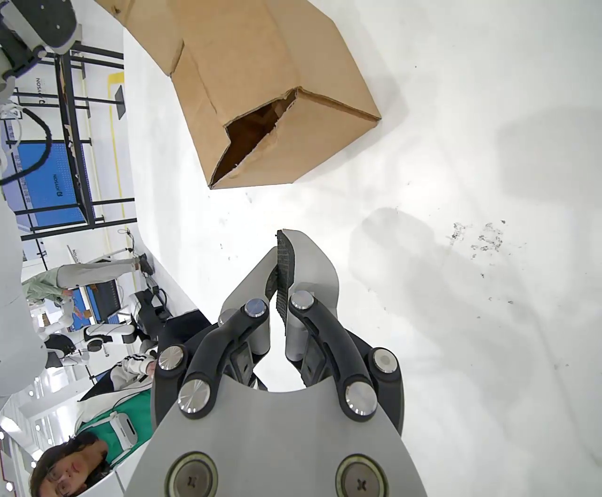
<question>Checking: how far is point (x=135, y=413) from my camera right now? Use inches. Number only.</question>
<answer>40.4</answer>
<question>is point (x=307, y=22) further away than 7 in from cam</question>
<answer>no</answer>
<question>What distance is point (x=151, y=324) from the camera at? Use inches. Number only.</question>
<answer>89.7</answer>
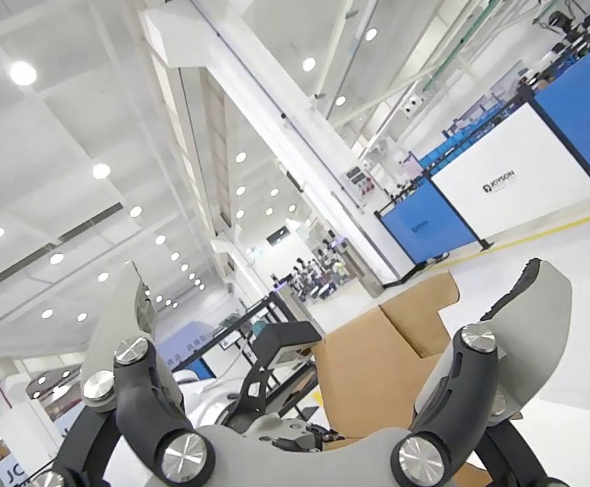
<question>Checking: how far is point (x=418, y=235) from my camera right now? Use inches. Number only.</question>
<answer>162.8</answer>
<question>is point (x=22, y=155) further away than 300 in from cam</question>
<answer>no</answer>
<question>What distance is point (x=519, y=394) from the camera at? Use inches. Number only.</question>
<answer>3.0</answer>
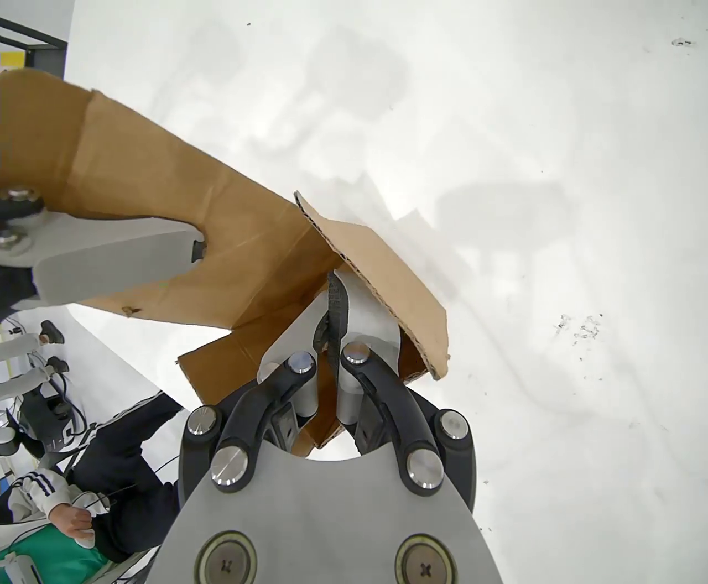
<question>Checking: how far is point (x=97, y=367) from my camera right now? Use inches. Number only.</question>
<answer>63.5</answer>
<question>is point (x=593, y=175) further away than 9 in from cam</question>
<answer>no</answer>
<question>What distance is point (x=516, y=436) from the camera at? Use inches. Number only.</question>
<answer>7.5</answer>
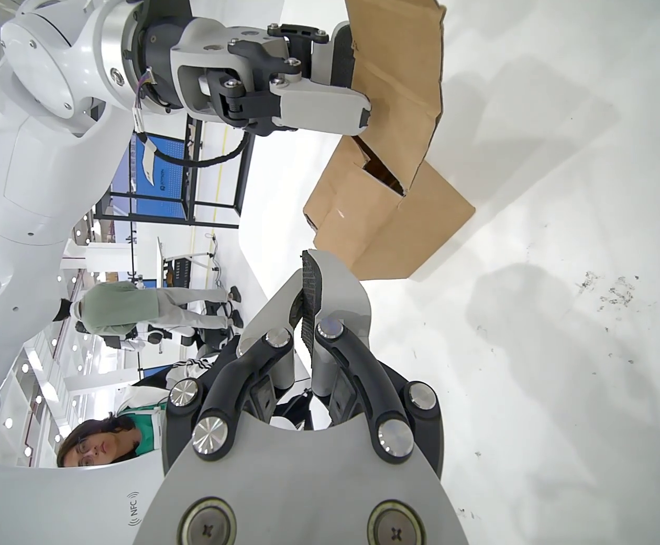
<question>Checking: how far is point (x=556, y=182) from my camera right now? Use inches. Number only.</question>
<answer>5.9</answer>
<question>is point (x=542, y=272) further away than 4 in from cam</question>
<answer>yes</answer>
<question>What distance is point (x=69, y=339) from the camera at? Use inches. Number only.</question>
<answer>148.9</answer>
